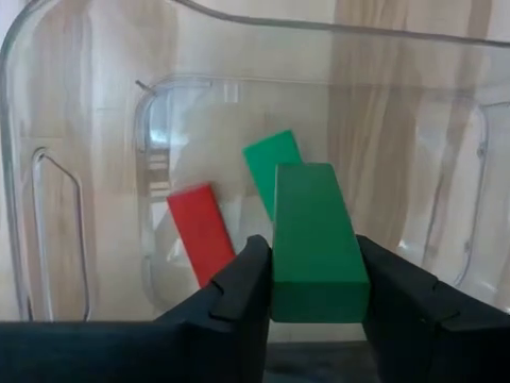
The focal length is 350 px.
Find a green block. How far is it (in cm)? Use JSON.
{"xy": [321, 282], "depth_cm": 8.3}
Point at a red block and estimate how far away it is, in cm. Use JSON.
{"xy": [196, 213], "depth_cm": 19.6}
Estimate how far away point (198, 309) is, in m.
0.06
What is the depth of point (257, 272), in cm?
7.9
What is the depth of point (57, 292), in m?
0.20
